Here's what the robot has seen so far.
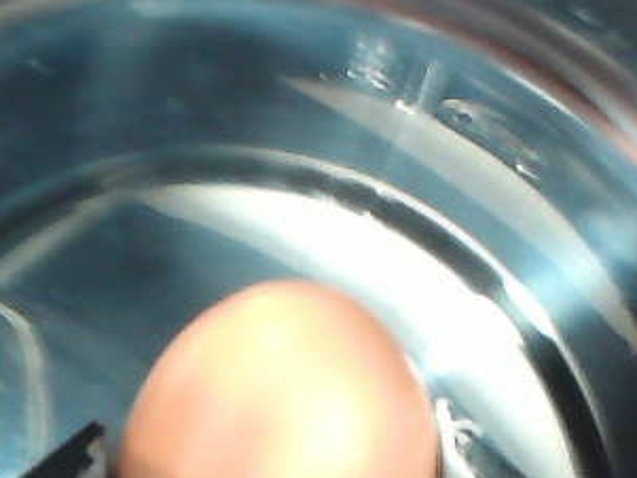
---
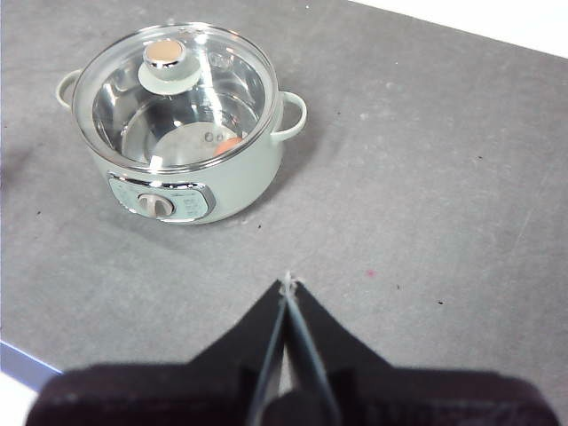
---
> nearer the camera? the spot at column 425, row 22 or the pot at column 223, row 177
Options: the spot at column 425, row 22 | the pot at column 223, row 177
the pot at column 223, row 177
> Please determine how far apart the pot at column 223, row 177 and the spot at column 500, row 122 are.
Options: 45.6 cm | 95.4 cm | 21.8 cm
45.6 cm
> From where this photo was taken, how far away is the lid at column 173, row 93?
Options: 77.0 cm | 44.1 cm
44.1 cm
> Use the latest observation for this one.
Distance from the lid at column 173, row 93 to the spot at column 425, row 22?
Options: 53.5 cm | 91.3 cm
53.5 cm
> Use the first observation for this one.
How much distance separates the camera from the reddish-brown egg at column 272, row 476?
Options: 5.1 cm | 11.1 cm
11.1 cm
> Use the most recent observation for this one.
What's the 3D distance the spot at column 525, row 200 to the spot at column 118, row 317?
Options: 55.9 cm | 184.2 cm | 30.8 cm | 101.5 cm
55.9 cm
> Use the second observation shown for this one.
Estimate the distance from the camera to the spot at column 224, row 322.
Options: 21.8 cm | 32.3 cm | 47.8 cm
47.8 cm
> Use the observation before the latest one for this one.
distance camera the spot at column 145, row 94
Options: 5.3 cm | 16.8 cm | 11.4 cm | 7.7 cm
16.8 cm
